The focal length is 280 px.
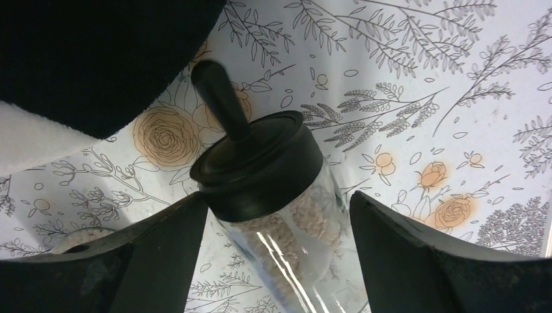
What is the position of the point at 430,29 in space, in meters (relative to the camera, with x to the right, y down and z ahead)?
(0.082, -0.070, 0.151)

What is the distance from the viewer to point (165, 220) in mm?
98

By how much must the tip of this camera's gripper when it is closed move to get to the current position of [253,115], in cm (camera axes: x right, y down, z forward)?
(-1.4, -4.4, 1.5)

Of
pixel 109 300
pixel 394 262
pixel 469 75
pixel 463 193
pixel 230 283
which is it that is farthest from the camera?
pixel 230 283

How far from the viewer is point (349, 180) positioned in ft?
0.615

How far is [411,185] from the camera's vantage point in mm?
192

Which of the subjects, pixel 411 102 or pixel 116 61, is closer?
pixel 116 61

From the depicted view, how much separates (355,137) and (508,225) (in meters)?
0.150

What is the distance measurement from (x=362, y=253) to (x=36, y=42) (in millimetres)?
141

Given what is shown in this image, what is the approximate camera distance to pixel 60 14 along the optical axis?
9.3 cm

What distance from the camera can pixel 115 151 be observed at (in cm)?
16.8

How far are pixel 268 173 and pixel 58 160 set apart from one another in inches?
5.37

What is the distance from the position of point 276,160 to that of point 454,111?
0.404ft

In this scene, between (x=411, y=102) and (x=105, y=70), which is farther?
(x=411, y=102)

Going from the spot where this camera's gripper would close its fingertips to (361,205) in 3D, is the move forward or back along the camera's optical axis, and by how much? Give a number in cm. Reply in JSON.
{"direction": "back", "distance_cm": 2.7}

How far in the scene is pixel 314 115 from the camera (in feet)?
0.548

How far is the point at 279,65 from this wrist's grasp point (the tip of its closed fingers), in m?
0.070

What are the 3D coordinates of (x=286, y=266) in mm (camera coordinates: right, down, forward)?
(4, 55, 146)

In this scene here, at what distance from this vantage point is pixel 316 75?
158 millimetres

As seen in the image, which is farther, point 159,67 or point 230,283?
point 230,283

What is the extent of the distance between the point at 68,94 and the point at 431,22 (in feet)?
0.570

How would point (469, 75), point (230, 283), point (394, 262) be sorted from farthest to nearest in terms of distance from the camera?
point (230, 283) → point (469, 75) → point (394, 262)

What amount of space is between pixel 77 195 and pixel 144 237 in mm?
132

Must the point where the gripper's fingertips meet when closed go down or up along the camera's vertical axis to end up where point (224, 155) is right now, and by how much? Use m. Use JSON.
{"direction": "up", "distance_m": 0.020}

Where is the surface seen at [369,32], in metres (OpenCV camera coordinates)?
(0.049, -0.068, 0.150)

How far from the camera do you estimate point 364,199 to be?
4.79 inches

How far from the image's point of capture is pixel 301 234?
14.0 cm
